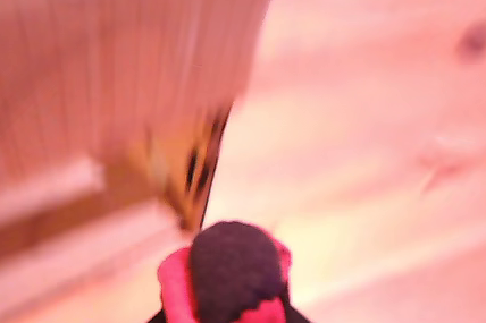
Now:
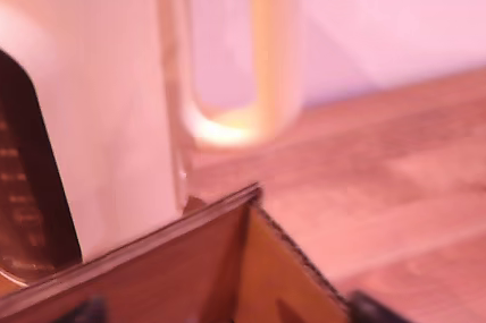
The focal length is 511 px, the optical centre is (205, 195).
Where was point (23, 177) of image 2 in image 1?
out of view
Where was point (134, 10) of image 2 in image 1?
out of view
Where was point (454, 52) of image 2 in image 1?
out of view
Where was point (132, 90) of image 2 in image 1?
out of view
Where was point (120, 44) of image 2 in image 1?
out of view
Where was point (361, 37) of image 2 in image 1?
out of view
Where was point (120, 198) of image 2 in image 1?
out of view
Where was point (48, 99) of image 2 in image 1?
out of view
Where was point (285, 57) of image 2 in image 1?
out of view
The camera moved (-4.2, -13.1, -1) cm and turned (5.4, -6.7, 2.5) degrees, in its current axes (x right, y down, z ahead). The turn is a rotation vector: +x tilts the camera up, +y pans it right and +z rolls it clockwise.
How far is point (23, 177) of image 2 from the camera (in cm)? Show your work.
Same point in image 1: out of view, so can't triangulate
Depth ≈ 25.6 cm
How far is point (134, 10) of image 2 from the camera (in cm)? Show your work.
Same point in image 1: out of view, so can't triangulate
Depth ≈ 22.8 cm
